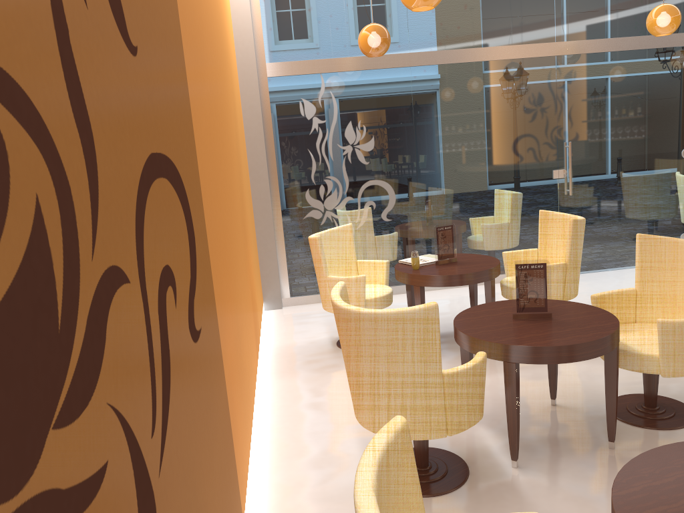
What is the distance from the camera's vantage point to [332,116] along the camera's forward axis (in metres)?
6.39

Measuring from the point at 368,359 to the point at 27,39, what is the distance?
7.02ft

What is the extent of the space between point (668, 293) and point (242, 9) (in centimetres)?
472

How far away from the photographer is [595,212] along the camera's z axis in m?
6.90

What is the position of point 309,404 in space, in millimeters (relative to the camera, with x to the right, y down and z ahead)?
(-222, 1013, 4057)

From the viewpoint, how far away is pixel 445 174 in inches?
261

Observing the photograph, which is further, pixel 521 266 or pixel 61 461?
pixel 521 266

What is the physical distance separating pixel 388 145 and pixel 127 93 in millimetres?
5355

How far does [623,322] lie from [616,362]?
0.80 metres

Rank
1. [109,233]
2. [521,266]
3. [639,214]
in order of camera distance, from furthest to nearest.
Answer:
[639,214]
[521,266]
[109,233]

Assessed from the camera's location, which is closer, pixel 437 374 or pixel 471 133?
pixel 437 374

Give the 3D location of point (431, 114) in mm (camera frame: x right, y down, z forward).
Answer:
(986, -1558, 6502)

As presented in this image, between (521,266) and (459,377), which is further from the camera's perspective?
(521,266)

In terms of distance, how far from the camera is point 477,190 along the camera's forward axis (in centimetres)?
670

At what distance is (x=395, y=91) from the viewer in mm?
6417

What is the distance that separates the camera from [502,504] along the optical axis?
2778mm

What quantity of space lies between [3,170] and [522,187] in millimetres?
6582

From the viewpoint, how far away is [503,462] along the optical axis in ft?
10.3

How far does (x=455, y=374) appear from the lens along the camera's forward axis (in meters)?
2.67

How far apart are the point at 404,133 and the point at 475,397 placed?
422cm

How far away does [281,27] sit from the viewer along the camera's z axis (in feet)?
20.3

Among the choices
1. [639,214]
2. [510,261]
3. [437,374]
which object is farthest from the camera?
[639,214]

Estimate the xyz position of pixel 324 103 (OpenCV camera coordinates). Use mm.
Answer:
(-190, -1638, 6356)
